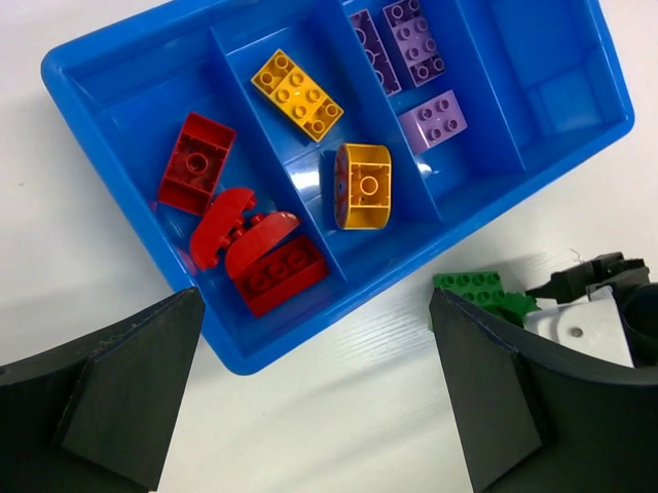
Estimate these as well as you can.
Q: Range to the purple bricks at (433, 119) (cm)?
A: That's 30.1 cm.
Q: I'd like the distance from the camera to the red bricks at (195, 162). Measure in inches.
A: 10.3 in.
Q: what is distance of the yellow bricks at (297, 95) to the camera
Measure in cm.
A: Around 28.7 cm.
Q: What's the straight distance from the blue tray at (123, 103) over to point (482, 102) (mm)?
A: About 258 mm.
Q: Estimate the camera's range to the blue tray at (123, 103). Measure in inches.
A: Roughly 10.6 in from the viewpoint.
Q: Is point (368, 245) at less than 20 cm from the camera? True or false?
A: false
